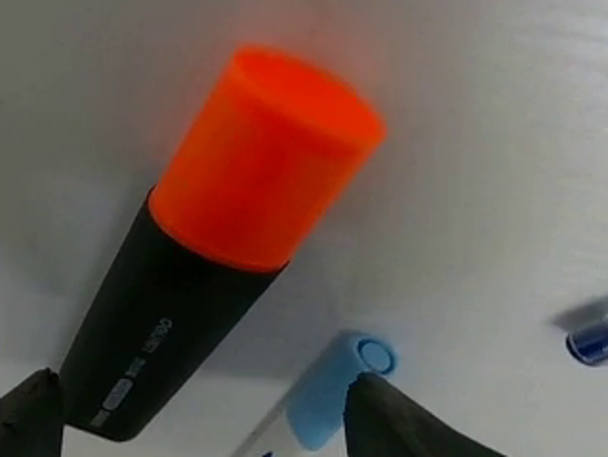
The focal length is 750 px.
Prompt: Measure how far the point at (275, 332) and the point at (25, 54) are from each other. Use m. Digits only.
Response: 0.076

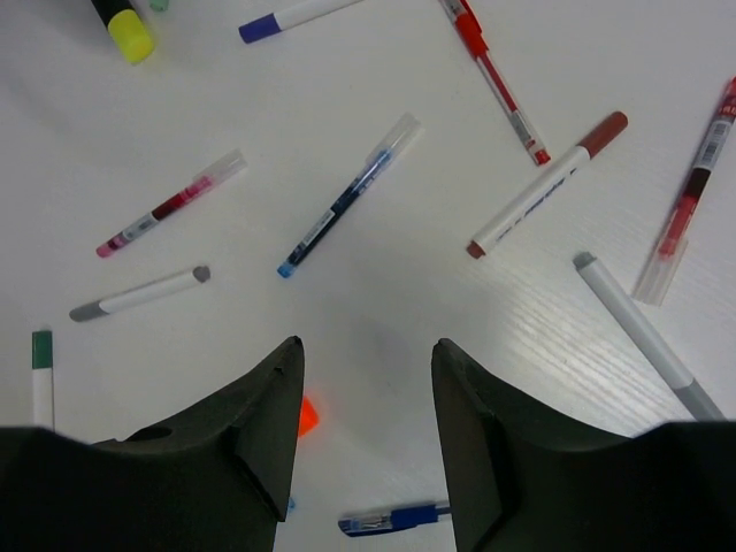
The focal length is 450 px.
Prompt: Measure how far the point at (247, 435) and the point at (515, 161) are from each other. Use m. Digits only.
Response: 0.259

